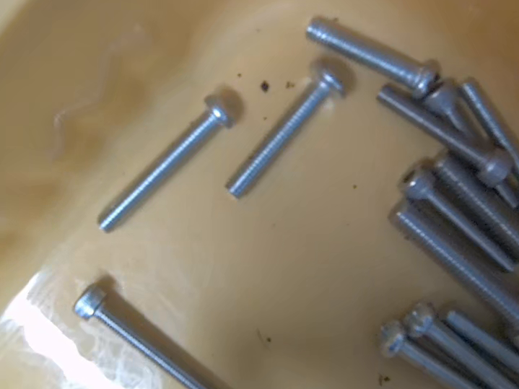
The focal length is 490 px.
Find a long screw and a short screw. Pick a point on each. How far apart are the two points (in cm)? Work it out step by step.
Long screw: pixel (91, 307), depth: about 13.2 cm
Short screw: pixel (216, 117), depth: about 13.0 cm
Offset across the image: about 5.8 cm
Depth offset = 13.2 - 13.0 = 0.2 cm
Total distance = sqrt(offset across the image^2 + depth offset^2) = sqrt(5.8^2 + 0.2^2) = 5.8 cm
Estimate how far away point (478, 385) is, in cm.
13.3
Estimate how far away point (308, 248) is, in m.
0.134
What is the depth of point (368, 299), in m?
0.135
